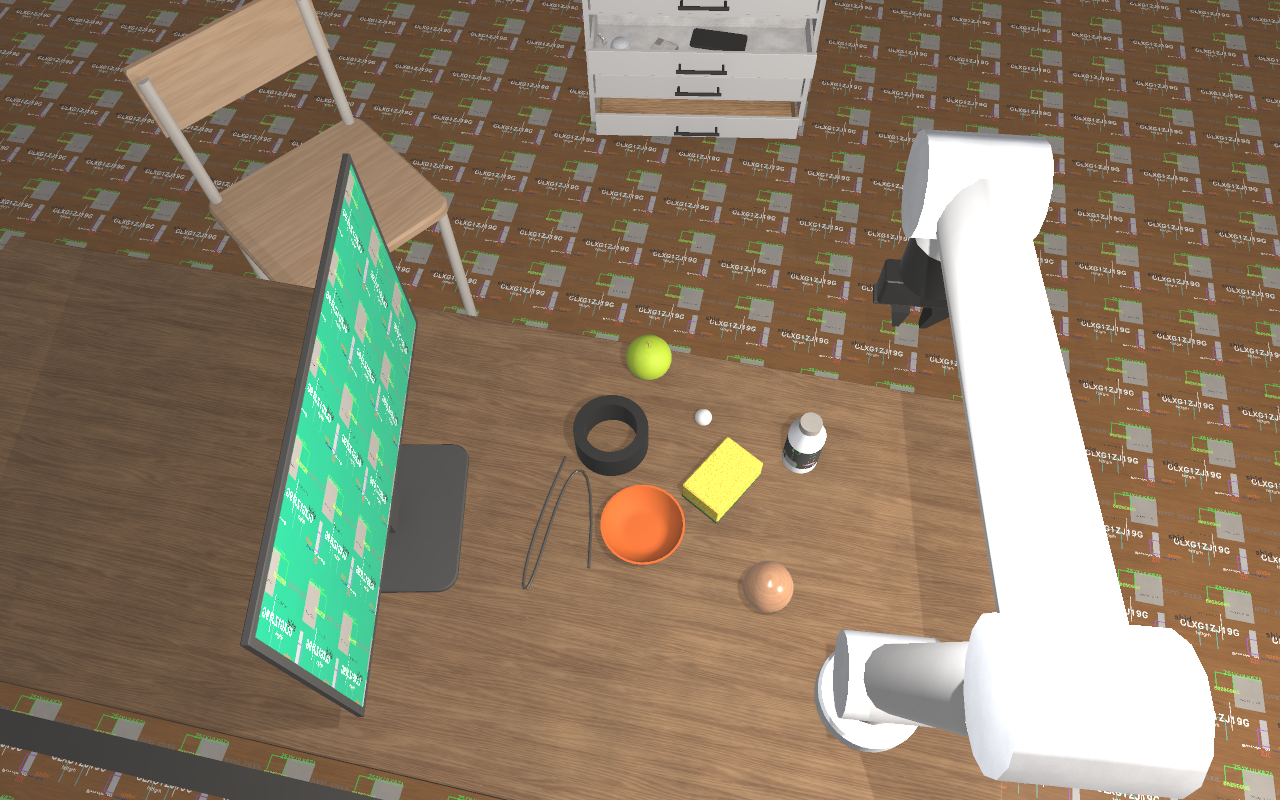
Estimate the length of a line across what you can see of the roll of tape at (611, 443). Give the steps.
Real span: about 11.7 cm
Endpoints: (611, 395), (611, 475)
Apparent span = 475 - 395 = 80 px
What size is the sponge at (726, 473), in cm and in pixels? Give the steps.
Real span: about 10.9 cm
Endpoints: (696, 507), (747, 451)
Apparent span = sqrt((747 - 696)^2 + (507 - 451)^2) = 76 px
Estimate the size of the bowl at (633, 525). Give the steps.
Real span: about 11.6 cm
Endpoints: (600, 525), (684, 525)
Apparent span = 684 - 600 = 84 px
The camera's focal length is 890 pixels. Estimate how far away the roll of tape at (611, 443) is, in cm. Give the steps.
Distance = focal length * real span / apparent span = 890 * 11.7 / 80 = 130.2 cm
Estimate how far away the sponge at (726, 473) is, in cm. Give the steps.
Distance = focal length * real span / apparent span = 890 * 10.9 / 76 = 127.6 cm
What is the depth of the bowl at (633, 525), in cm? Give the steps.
Distance = focal length * real span / apparent span = 890 * 11.6 / 84 = 122.9 cm
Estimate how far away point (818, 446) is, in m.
1.218
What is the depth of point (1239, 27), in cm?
308.0
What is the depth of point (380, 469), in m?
1.133
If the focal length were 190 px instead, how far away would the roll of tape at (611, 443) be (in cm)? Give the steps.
Distance = focal length * real span / apparent span = 190 * 11.7 / 80 = 27.8 cm
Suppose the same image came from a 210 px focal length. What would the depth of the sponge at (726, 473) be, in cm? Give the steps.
Distance = focal length * real span / apparent span = 210 * 10.9 / 76 = 30.1 cm
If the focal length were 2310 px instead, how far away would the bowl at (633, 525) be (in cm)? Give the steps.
Distance = focal length * real span / apparent span = 2310 * 11.6 / 84 = 319.0 cm
